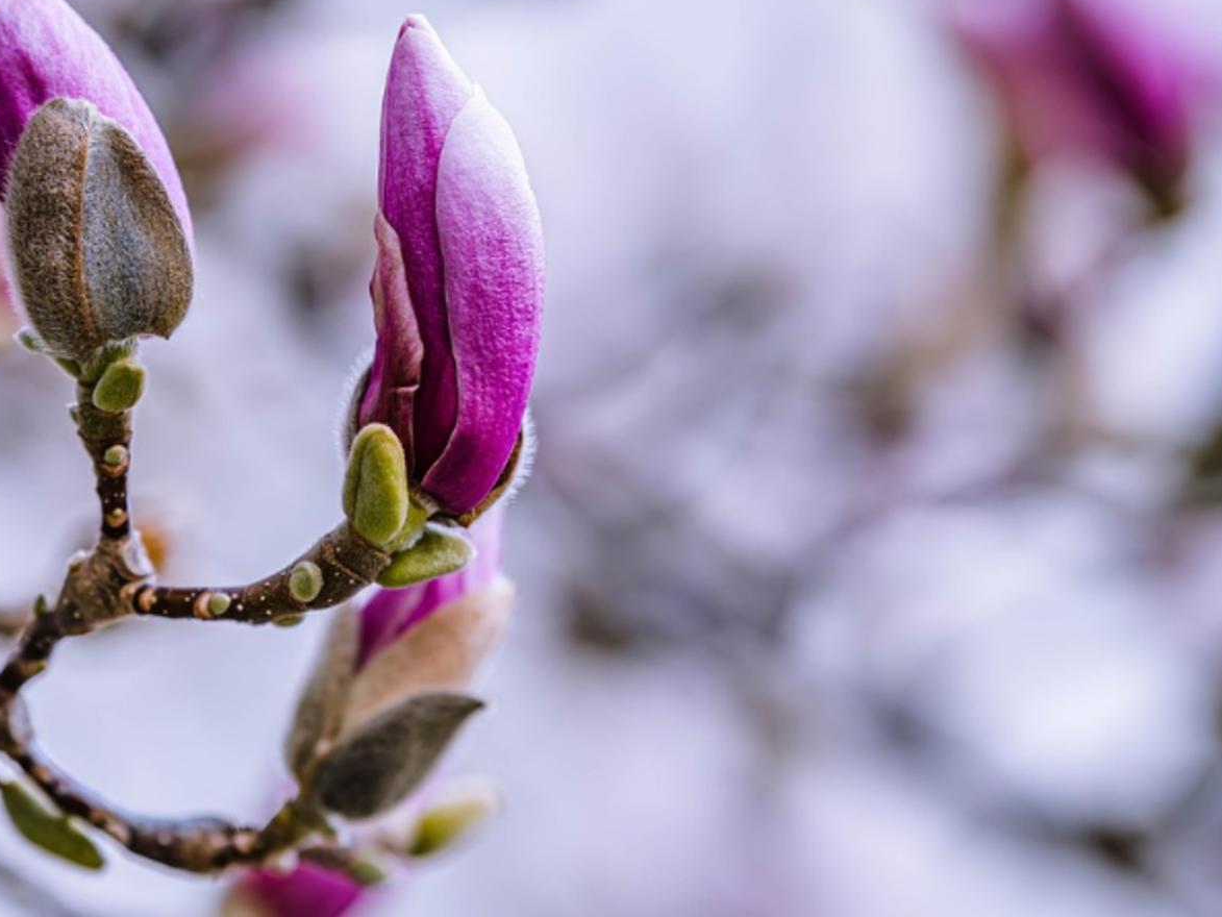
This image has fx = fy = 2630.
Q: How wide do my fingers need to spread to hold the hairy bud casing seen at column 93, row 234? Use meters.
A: 0.018m, roughly.
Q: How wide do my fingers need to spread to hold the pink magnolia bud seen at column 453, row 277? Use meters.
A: 0.018m, roughly.
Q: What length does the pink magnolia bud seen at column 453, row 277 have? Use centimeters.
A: Around 5.4cm, longest side.
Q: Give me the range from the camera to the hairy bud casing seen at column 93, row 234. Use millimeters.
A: Estimated at 282mm.
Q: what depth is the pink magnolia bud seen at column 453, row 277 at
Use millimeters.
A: Looks like 285mm.
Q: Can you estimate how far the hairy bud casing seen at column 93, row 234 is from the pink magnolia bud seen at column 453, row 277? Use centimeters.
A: Looks like 3.9cm.
